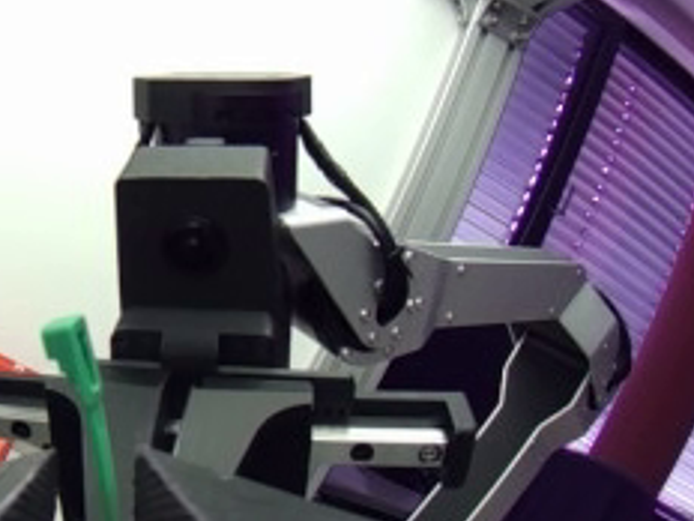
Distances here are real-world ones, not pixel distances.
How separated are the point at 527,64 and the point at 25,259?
2.386 m

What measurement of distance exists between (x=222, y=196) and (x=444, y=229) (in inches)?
25.94

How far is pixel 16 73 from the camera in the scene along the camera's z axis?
0.725 m

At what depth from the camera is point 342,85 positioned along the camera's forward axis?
2.660 ft

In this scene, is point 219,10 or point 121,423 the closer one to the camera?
point 121,423

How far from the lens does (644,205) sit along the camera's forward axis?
287.6 cm

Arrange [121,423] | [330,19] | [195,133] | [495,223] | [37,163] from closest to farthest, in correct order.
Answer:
1. [121,423]
2. [195,133]
3. [37,163]
4. [330,19]
5. [495,223]

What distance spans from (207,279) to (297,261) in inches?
3.97

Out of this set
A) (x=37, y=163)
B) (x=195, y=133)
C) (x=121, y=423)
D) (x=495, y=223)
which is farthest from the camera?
(x=495, y=223)

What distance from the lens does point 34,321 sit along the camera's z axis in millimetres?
756

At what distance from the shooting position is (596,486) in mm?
1073

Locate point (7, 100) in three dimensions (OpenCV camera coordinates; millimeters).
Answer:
(-397, -200, 726)

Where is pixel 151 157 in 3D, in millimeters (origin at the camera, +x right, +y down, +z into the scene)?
(-56, -30, 188)

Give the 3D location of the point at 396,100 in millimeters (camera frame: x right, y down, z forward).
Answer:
(68, -193, 826)

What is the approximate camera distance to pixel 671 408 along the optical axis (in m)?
2.197

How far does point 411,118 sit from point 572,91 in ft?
6.885

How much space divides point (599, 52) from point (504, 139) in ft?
1.897

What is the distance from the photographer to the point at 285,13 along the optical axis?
31.05 inches

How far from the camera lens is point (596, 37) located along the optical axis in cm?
261.9

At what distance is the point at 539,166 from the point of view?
8.777 feet

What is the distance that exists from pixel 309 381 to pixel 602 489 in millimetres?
1072

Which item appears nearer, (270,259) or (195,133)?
(270,259)

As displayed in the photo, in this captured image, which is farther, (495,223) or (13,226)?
(495,223)
